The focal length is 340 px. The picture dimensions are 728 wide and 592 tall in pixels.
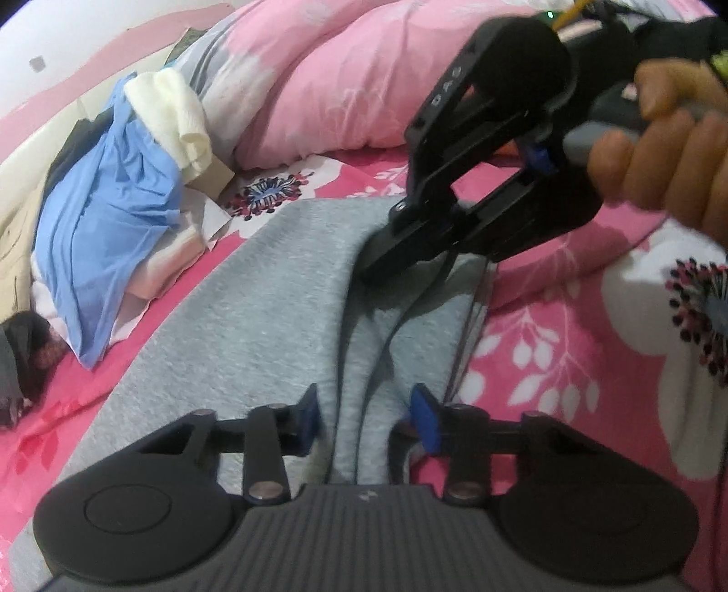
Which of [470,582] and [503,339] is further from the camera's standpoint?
[503,339]

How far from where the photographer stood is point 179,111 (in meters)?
0.324

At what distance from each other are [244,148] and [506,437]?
0.487 meters

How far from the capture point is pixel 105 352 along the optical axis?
296mm

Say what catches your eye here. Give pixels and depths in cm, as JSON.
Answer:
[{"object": "pink duvet", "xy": [345, 77], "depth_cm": 30.4}, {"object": "pink floral bedspread", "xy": [569, 345], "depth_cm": 18.2}]

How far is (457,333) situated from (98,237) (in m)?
0.363

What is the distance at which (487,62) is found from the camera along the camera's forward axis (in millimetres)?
98

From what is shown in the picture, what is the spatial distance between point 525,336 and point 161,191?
15.47 inches

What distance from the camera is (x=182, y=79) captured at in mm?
331

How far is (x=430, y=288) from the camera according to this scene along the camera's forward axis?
20.4 cm

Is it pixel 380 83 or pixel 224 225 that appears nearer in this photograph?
pixel 380 83

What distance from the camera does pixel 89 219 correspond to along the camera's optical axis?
0.277 meters

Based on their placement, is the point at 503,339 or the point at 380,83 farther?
the point at 380,83

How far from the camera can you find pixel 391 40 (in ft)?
0.868

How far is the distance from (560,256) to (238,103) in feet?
1.329

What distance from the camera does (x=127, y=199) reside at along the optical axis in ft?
1.012

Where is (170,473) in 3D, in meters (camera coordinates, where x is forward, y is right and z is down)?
(0.057, -0.041, 0.033)

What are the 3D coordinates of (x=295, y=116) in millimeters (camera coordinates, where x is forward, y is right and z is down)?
(363, -87, -240)
